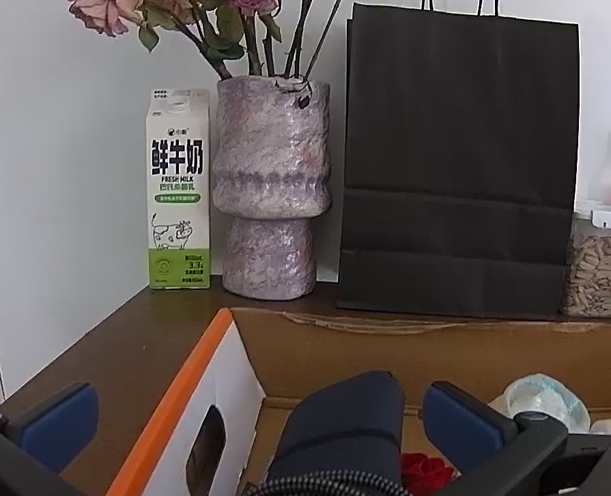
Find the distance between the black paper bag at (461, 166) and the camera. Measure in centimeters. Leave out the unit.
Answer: 51.3
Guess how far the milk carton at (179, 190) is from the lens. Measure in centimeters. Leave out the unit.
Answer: 56.3
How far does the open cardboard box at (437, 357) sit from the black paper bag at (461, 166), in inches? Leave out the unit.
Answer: 10.1
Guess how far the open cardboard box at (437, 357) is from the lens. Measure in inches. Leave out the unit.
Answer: 12.8
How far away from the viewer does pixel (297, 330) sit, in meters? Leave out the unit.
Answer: 0.327
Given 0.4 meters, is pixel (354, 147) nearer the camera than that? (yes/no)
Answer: No.
